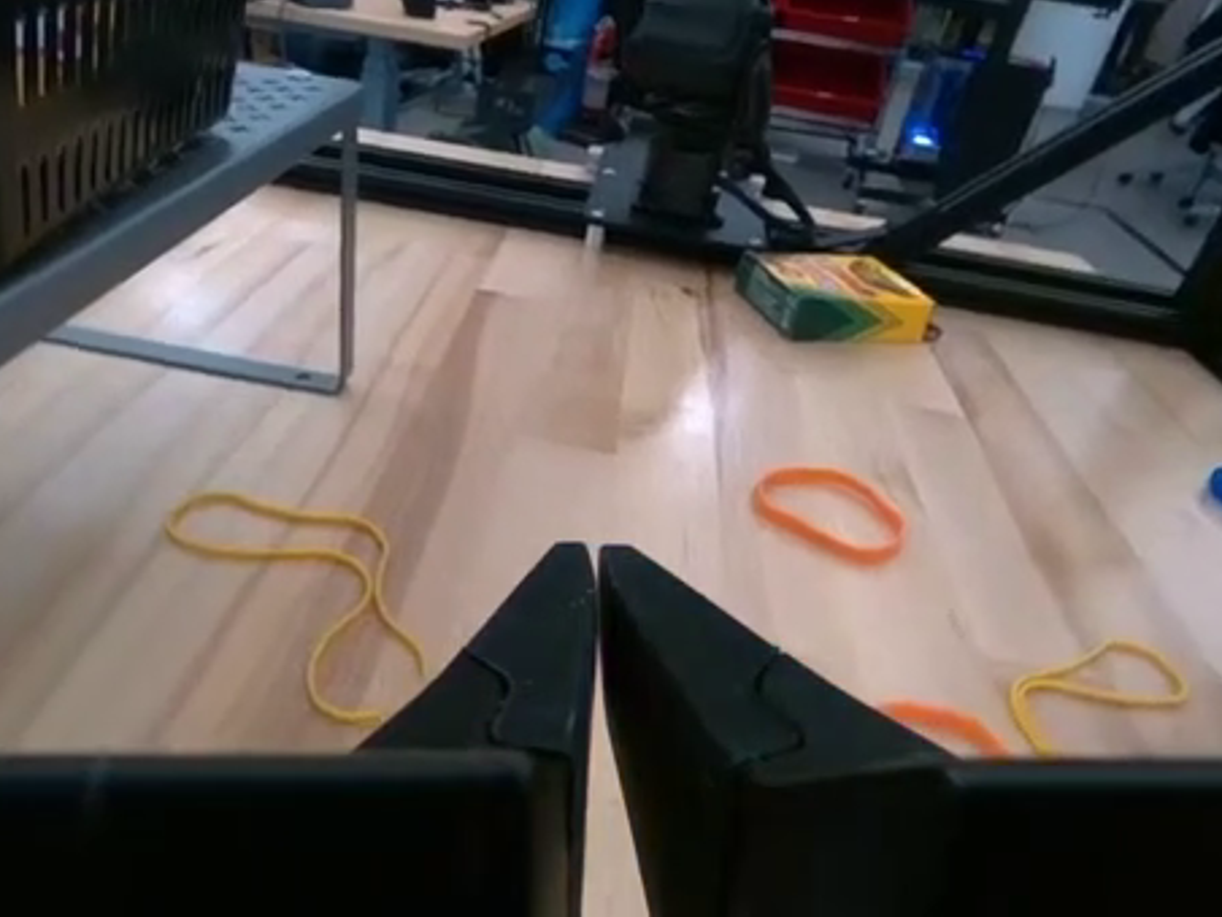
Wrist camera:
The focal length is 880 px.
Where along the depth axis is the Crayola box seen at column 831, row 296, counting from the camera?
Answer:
51.6 cm
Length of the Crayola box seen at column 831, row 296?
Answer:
11.3 cm
